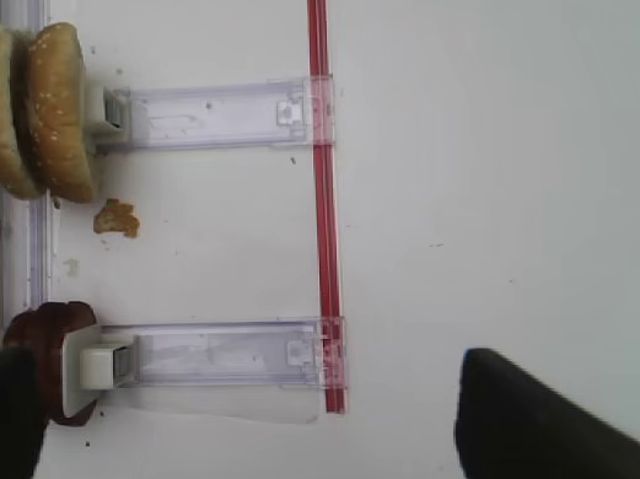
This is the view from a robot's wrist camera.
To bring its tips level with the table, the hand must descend 22 centimeters.
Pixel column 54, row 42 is 8 centimeters above the table.
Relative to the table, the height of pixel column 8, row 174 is 7 centimeters.
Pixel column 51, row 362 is 6 centimeters above the table.
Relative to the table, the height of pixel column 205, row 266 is 0 centimeters.
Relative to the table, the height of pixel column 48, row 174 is 6 centimeters.
